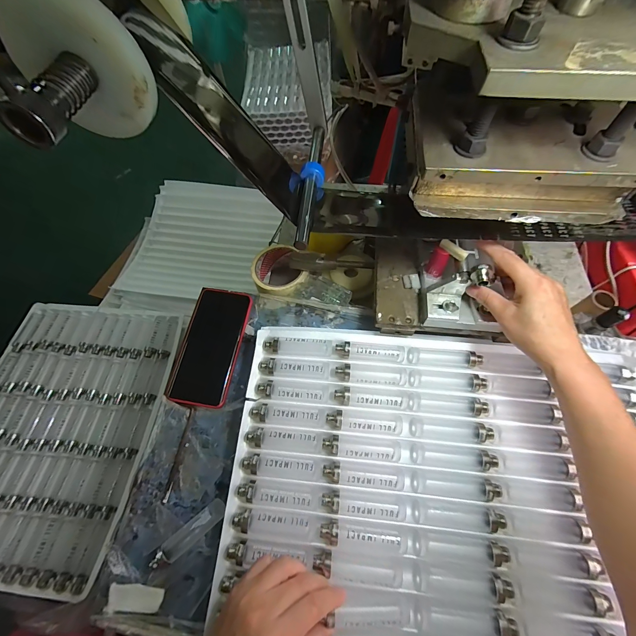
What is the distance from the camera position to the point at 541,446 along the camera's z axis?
0.318 meters

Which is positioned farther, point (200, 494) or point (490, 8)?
point (200, 494)

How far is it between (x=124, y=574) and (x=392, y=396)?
0.345 meters

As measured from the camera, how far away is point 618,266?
0.688 metres

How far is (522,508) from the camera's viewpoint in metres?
0.298

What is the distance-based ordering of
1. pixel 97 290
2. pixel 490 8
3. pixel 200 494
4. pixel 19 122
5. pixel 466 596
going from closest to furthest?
1. pixel 19 122
2. pixel 490 8
3. pixel 466 596
4. pixel 200 494
5. pixel 97 290

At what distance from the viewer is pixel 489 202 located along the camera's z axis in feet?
0.853

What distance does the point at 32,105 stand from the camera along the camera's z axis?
0.152 meters

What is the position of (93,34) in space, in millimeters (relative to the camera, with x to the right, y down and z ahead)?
(-125, -159, 166)

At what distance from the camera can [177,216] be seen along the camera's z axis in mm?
891

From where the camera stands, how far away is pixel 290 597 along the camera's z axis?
9.72 inches

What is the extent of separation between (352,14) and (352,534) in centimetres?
49.9

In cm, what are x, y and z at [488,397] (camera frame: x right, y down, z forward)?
(19.6, 9.2, 34.3)

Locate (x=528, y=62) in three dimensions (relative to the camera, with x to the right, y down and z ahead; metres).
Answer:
(0.118, -0.143, 0.167)

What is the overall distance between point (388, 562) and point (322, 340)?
9.18 inches

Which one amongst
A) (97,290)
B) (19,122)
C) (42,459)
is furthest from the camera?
(97,290)

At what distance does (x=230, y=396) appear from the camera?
1.270 ft

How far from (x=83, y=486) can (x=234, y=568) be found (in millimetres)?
351

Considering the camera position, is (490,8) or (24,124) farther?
(490,8)

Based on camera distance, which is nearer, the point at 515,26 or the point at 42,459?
the point at 515,26

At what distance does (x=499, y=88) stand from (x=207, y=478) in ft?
1.435

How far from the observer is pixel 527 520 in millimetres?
293

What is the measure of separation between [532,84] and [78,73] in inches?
10.32
